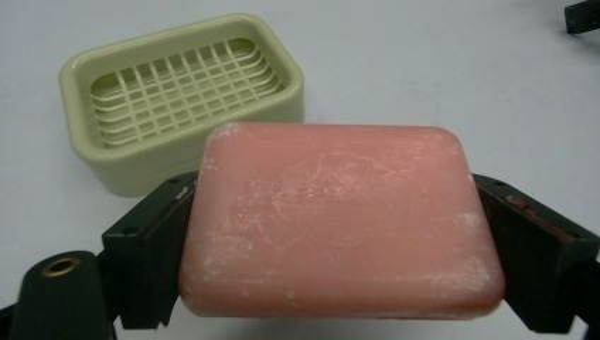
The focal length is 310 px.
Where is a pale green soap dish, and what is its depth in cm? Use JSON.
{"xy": [176, 85], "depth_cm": 18.5}
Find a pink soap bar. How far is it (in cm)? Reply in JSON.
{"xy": [340, 218], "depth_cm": 7.3}
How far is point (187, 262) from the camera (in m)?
0.068
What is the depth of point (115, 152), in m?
0.141
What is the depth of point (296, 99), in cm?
16.9
